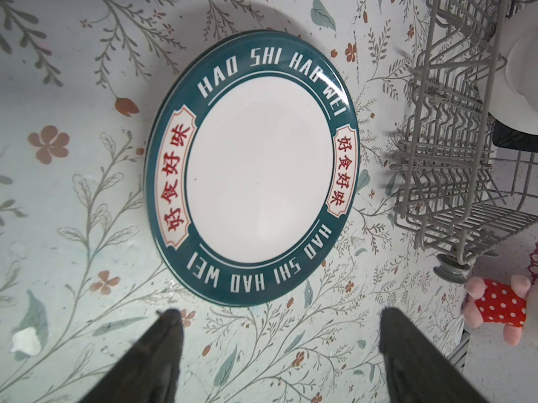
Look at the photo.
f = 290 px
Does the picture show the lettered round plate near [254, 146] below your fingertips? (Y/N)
N.
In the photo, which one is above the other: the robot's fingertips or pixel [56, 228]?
Pixel [56, 228].
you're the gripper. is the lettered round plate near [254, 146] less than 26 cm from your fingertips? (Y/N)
Y.
